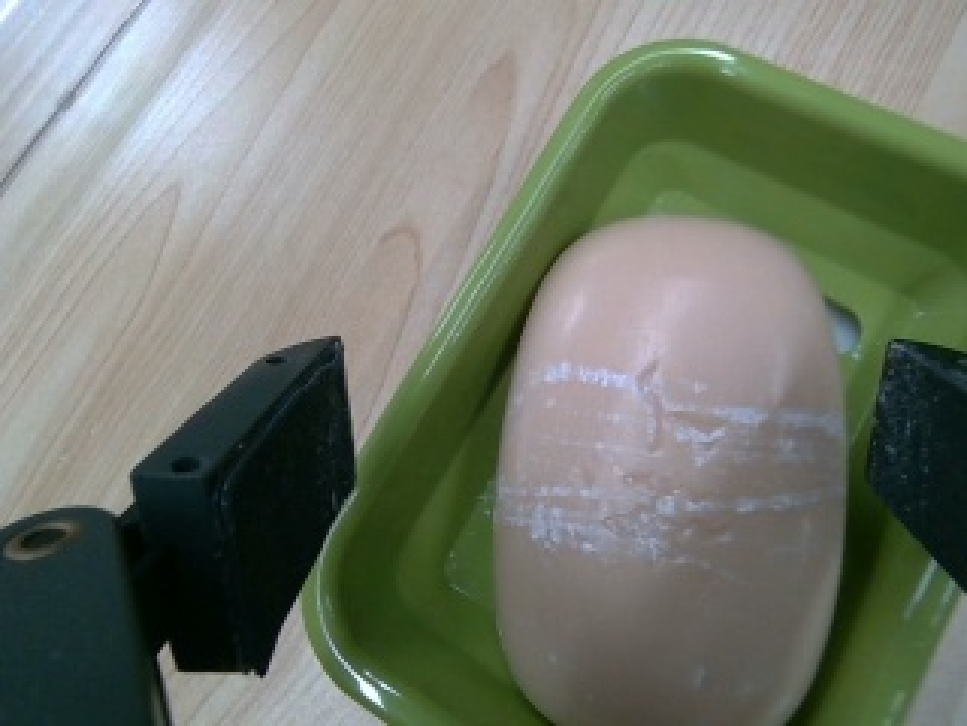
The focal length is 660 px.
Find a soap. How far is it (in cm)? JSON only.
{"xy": [669, 470], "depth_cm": 8.7}
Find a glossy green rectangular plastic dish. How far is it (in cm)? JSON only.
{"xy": [941, 243], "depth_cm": 12.3}
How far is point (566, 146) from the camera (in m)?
0.120
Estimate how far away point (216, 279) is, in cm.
16.5
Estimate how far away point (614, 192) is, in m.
0.138
